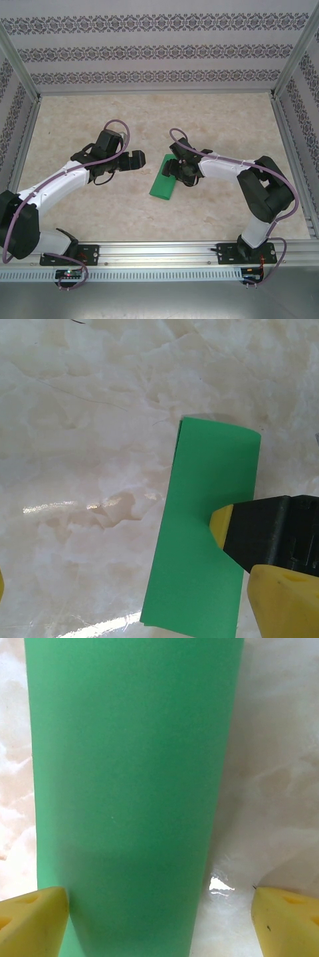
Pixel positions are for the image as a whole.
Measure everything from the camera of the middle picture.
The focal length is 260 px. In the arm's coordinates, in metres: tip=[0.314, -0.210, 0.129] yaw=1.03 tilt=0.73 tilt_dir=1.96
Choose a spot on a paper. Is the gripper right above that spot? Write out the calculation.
Paper: pixel (198, 544)
Going straight down, the gripper lands at: (53, 541)
Offset right in the picture ≈ 0.135 m
Offset up in the picture ≈ -0.009 m
Picture right, in the arm's axes = (cos(yaw), sin(yaw)) = (cos(1.03), sin(1.03)) = (0.515, 0.857)
Picture up, in the arm's axes = (-sin(yaw), cos(yaw)) = (-0.857, 0.515)
Move = offset right · picture right + offset up · picture up = 0.135 · (0.515, 0.857) + (-0.009) · (-0.857, 0.515) = (0.077, 0.111) m
New position = tip + move = (0.314, -0.210) + (0.077, 0.111) = (0.391, -0.099) m
Distance to move = √(0.077² + 0.111²) = 0.135 m
Lined up (within 0.02 m)? 0.135 ≥ 0.02, so no
